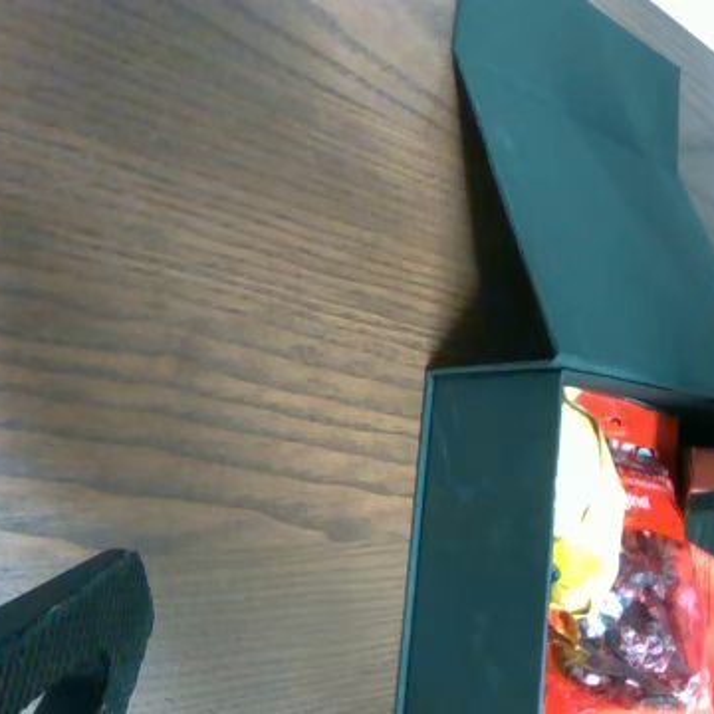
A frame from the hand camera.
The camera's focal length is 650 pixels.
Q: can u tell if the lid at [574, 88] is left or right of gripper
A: Right
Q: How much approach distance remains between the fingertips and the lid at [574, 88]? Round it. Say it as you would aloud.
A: Thirty-four centimetres
